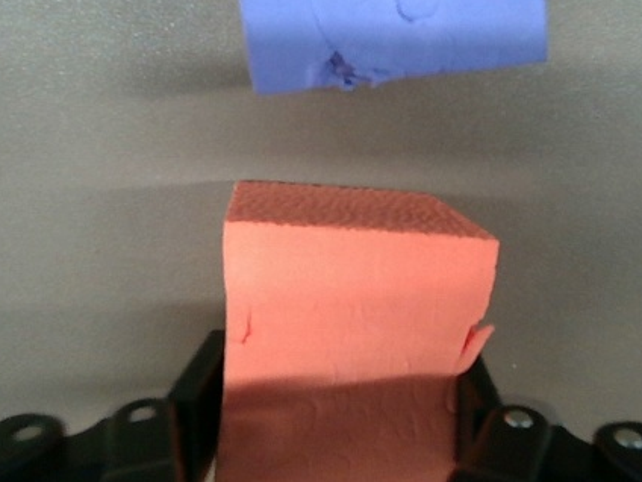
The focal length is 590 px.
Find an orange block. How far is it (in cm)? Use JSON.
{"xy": [359, 287], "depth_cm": 12.6}
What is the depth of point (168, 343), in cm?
18.4
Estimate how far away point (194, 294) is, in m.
0.182
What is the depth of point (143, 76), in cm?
16.8
